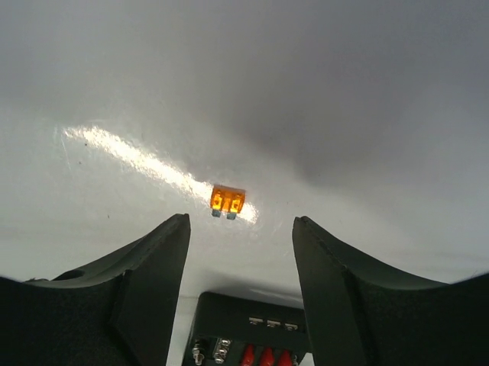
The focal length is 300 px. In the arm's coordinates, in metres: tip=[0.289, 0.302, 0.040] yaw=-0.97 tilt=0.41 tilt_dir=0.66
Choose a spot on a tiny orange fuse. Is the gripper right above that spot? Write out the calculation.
Tiny orange fuse: at (226, 198)
Spot straight below the gripper: (237, 198)
Offset right in the picture ≈ -0.006 m
Offset up in the picture ≈ 0.000 m
Picture right, in the arm's axes = (cos(yaw), sin(yaw)) = (cos(-0.97), sin(-0.97)) = (0.565, -0.825)
Picture up, in the arm's axes = (-sin(yaw), cos(yaw)) = (0.825, 0.565)
Move = offset right * picture right + offset up * picture up = -0.006 * (0.565, -0.825) + 0.000 * (0.825, 0.565) = (-0.003, 0.005) m
New position = tip + move = (0.289, 0.302) + (-0.003, 0.005) = (0.286, 0.307) m
Length of the move = sqrt((-0.003)^2 + 0.005^2) = 0.006 m
Lined up (within 0.02 m)? 0.006 < 0.02, so yes
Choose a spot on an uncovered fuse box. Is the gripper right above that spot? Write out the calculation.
Uncovered fuse box: at (237, 332)
Spot straight below the gripper: (237, 198)
Offset right in the picture ≈ -0.001 m
Offset up in the picture ≈ -0.086 m
Picture right, in the arm's axes = (cos(yaw), sin(yaw)) = (cos(-0.97), sin(-0.97)) = (0.565, -0.825)
Picture up, in the arm's axes = (-sin(yaw), cos(yaw)) = (0.825, 0.565)
Move = offset right * picture right + offset up * picture up = -0.001 * (0.565, -0.825) + (-0.086) * (0.825, 0.565) = (-0.072, -0.048) m
New position = tip + move = (0.289, 0.302) + (-0.072, -0.048) = (0.217, 0.254) m
Length of the move = sqrt((-0.072)^2 + (-0.048)^2) = 0.087 m
Lined up (within 0.02 m)? 0.087 >= 0.02, so no
